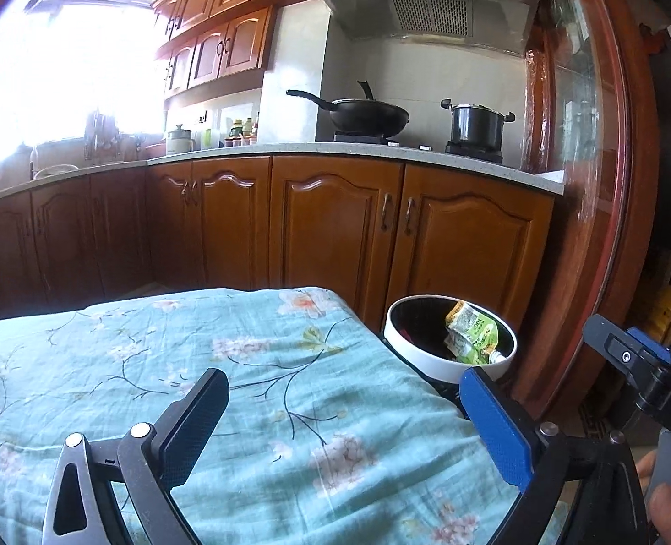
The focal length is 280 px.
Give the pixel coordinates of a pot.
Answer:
(475, 124)

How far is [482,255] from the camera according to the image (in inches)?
32.48

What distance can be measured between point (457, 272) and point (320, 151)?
1.920 feet

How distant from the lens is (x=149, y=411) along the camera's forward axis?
0.233 meters

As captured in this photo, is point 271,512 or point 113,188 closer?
point 271,512

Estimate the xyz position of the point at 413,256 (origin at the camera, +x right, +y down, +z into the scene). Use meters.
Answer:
(0.244, -0.051, 0.895)

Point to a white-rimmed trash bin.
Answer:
(450, 365)

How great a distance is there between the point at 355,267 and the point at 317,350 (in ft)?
2.067

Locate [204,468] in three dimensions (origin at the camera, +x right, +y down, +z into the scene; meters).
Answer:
(-0.116, 0.168, 0.190)

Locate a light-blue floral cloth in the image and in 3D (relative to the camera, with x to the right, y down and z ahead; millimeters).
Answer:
(248, 388), at (-97, 128, 297)

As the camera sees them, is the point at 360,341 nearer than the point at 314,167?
Yes

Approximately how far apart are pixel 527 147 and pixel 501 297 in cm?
79.3

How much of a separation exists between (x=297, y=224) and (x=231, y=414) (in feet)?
2.697

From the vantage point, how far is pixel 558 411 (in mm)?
658

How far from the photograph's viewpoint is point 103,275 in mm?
1090

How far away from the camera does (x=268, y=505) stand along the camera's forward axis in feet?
0.550

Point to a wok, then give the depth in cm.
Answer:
(363, 113), 92.3 cm

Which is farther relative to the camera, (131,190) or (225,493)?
(131,190)

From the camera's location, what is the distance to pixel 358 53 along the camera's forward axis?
45.66 inches

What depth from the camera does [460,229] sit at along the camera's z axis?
0.823m

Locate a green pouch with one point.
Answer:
(473, 337)

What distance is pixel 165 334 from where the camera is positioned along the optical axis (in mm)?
364
